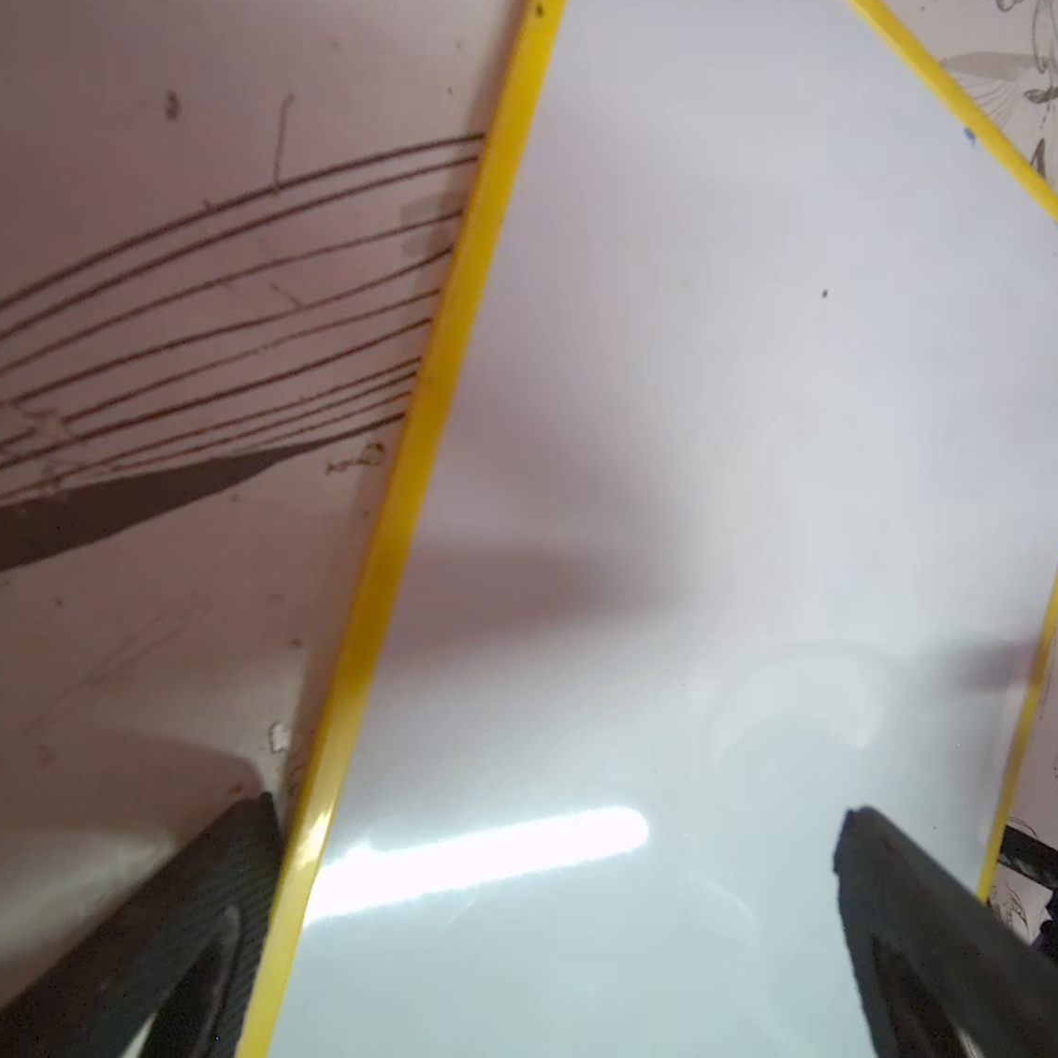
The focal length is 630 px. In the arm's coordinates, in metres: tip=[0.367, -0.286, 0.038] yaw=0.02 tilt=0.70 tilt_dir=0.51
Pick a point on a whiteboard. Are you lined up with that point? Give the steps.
Whiteboard: at (709, 627)
Going straight down, the gripper lands at: (483, 769)
Gap right in the image ~ 0.052 m
Gap up in the image ~ 0.015 m
Image right, in the arm's axes = (cos(yaw), sin(yaw)) = (cos(0.02), sin(0.02)) = (1.000, 0.020)
Image up, in the arm's axes = (-sin(yaw), cos(yaw)) = (-0.020, 1.000)
Move = gap right * image right + gap up * image up = 0.052 * (1.000, 0.020) + 0.015 * (-0.020, 1.000) = (0.052, 0.016) m
New position = tip + move = (0.367, -0.286) + (0.052, 0.016) = (0.419, -0.270) m
Length of the move = sqrt(0.052**2 + 0.016**2) = 0.054 m
Lined up (within 0.02 m)? 0.054 >= 0.02, so no
